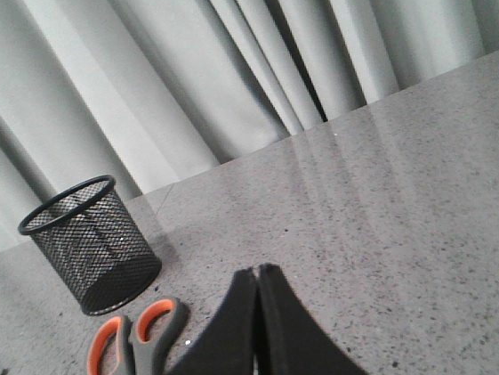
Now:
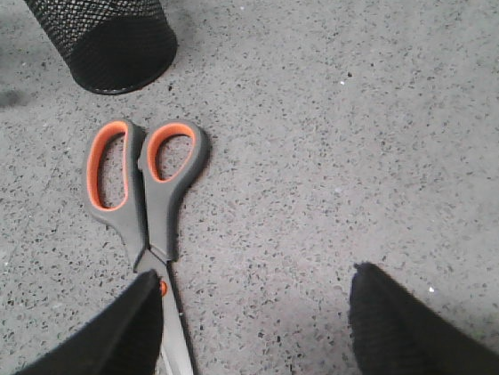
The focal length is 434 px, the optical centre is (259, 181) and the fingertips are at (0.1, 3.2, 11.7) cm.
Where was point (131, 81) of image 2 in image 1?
[126, 294]
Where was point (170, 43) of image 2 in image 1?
[155, 262]
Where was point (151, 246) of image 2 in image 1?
out of view
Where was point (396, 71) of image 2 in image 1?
[318, 216]
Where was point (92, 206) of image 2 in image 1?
out of view
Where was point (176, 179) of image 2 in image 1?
[159, 335]
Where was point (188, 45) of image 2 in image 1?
[169, 261]
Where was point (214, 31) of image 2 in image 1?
[188, 246]
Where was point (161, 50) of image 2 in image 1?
[148, 268]
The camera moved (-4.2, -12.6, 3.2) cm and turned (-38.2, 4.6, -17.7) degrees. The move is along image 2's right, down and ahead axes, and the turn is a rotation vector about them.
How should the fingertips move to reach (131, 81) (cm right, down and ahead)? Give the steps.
In image 1: (126, 294)
Lens distortion: small
Corrected for the turn = (126, 294) rotated by (38.2, -4.6, 17.7) degrees = (90, -66)
Shift in y = -66 - 81 = -147 px
Pixels from centre = -66 - 181 = -247 px
Depth = (focal length * move down - pixels from centre * move ahead) / shift = (434 * (-12.6) - (-247) * 3.2) / (-147) = (-5468.4 - (-790.4)) / (-147) = -4678 / (-147) = 31.8 cm
Right of the camera = (x - centre x) * depth / focal length = (131 - 259) * 31.8 / 434 = -9.4 cm
Down from the camera = (y - centre y) * depth / focal length = (81 - 181) * 31.8 / 434 = -7.3 cm
Offset = (right, down, depth) - fingertips = (-9.4, -7.3, 31.8) - (0.1, 3.2, 11.7) = (-9.5, -10.5, 20.1) cm
Would closing now pinch that exact spot? no
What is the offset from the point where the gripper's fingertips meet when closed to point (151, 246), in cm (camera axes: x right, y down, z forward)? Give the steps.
In image 1: out of view, so can't triangulate
Depth ≈ 24.3 cm
Right of the camera = (x - centre x) * depth / focal length = (151 - 259) * 24.3 / 434 = -6.0 cm
Down from the camera = (y - centre y) * depth / focal length = (246 - 181) * 24.3 / 434 = 3.6 cm
Offset = (right, down, depth) - fingertips = (-6.0, 3.6, 24.3) - (0.1, 3.2, 11.7) = (-6.1, 0.4, 12.6) cm
Would closing now pinch that exact spot? no
